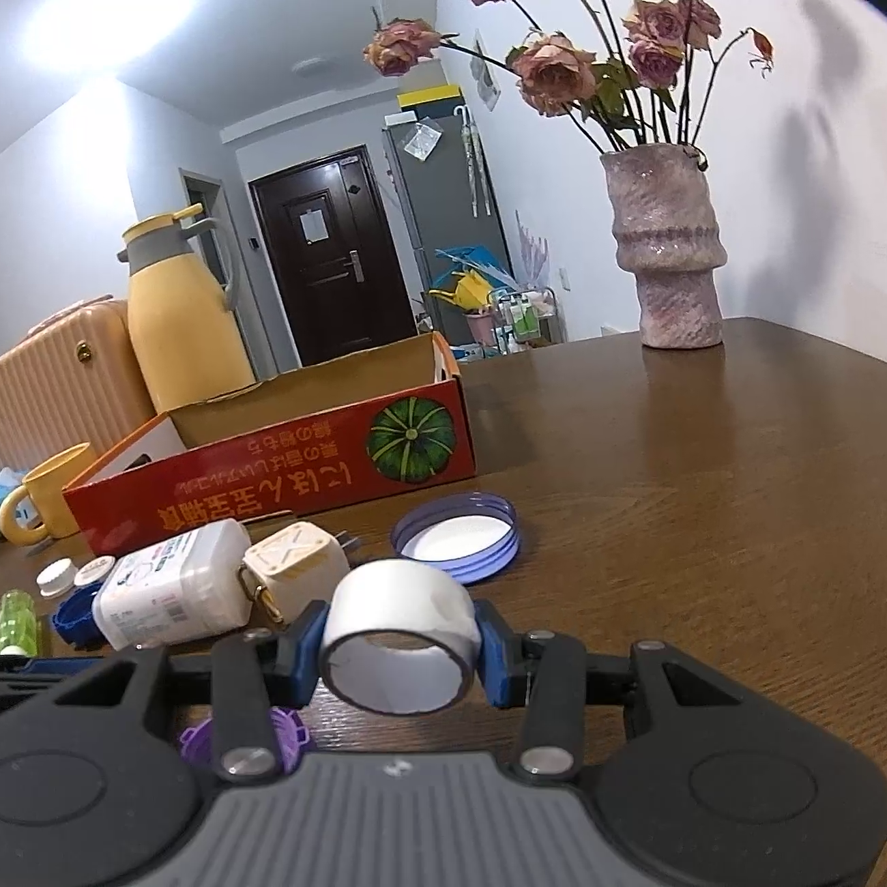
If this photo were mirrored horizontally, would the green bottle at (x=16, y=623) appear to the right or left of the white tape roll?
right

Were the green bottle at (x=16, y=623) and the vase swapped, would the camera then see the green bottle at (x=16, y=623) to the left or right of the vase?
right

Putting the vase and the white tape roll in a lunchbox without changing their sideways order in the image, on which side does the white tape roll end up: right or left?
left

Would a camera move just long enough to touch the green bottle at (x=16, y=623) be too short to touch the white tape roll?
no

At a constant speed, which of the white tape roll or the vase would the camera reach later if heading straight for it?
the vase

